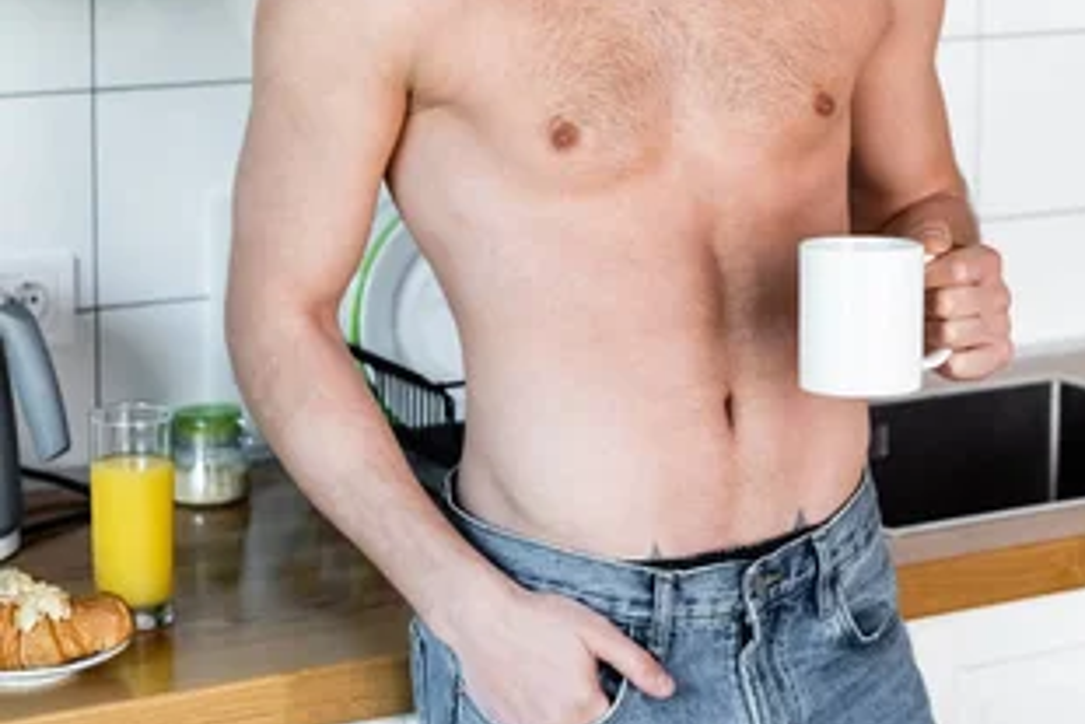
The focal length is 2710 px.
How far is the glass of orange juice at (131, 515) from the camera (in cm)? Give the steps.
Opposite edges: (138, 402), (137, 627)
True size ~ 16.1 cm
Size in the image = sqrt((138 - 137)**2 + (627 - 402)**2) = 225 px
Distance from the camera = focal length * true size / size in the image = 2710 * 16.1 / 225 = 193.9 cm
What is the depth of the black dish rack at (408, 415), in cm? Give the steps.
Opposite edges: (360, 345), (438, 489)
True size ~ 13.5 cm
Size in the image = sqrt((438 - 360)**2 + (489 - 345)**2) = 164 px
Distance from the camera = focal length * true size / size in the image = 2710 * 13.5 / 164 = 223.1 cm
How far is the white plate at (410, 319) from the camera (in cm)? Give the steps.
Opposite edges: (374, 223), (463, 416)
True size ~ 19.0 cm
Size in the image = sqrt((463 - 374)**2 + (416 - 223)**2) = 213 px
Distance from the camera = focal length * true size / size in the image = 2710 * 19.0 / 213 = 241.7 cm
